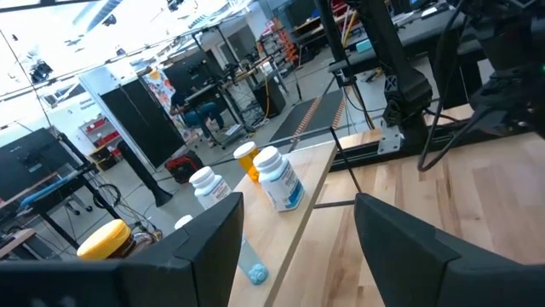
Numbering the items starting from the image's left edge, which gets number 1, the white bottle at (278, 180) or the yellow cap at (106, 239)?
Answer: the yellow cap
With depth measured from the camera, does `depth(the yellow cap at (106, 239)) < depth(the white bottle at (278, 180))` hold?
Answer: yes
In photo terms, if a rope tied to the yellow cap at (106, 239) is pulled leftwards, does the yellow cap at (106, 239) move toward the centre or away from the centre?
Answer: away from the centre
